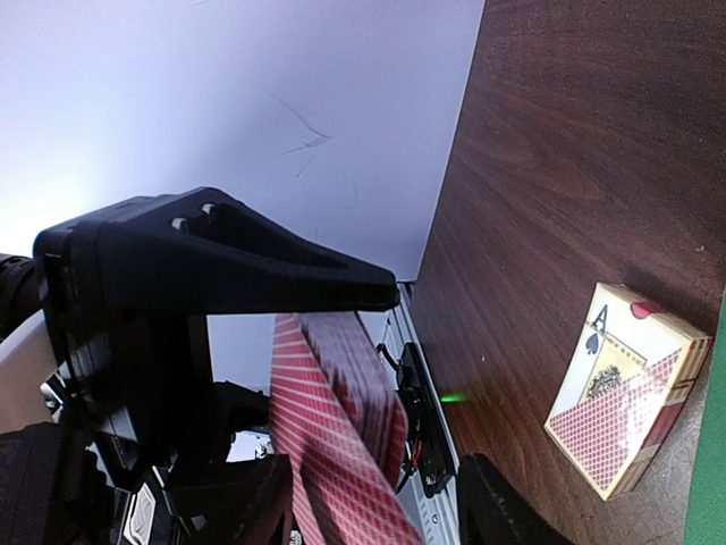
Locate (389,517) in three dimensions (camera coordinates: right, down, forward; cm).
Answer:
(0.4, 4.6, 6.2)

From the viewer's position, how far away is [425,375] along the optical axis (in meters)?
0.45

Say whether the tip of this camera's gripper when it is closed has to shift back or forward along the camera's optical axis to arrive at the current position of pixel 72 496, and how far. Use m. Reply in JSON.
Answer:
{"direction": "back", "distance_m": 0.042}

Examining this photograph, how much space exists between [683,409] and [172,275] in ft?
0.66

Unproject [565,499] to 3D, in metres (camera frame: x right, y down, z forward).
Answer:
(0.123, 0.142, 0.188)

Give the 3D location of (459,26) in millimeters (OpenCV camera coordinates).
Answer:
(107, -284, 379)

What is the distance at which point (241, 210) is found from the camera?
4.93 inches

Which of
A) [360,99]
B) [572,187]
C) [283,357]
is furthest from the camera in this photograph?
[360,99]

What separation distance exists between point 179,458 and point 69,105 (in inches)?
20.42

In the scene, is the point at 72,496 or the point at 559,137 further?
the point at 559,137

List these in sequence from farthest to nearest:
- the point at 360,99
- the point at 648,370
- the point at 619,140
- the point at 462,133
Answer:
1. the point at 360,99
2. the point at 462,133
3. the point at 619,140
4. the point at 648,370

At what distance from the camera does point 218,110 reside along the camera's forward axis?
1.397 ft

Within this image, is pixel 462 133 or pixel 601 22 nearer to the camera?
pixel 601 22

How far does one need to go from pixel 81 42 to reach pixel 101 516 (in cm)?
54.3

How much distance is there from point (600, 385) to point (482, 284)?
0.602 feet

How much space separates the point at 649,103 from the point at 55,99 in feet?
2.09

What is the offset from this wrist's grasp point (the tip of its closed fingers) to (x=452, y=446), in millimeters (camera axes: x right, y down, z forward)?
(84, 126, 267)

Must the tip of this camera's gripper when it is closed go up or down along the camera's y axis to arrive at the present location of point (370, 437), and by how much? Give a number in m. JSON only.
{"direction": "up", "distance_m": 0.022}

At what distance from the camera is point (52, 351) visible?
8.6cm

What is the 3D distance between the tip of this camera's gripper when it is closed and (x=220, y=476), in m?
0.06

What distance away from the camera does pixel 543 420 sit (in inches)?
8.96

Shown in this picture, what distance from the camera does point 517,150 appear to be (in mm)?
287

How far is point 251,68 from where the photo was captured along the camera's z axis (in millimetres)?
403

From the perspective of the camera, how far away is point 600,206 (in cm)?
19.5

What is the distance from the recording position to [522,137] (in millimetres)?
280

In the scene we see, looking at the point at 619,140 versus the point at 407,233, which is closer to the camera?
the point at 619,140

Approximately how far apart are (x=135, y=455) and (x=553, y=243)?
0.26 meters
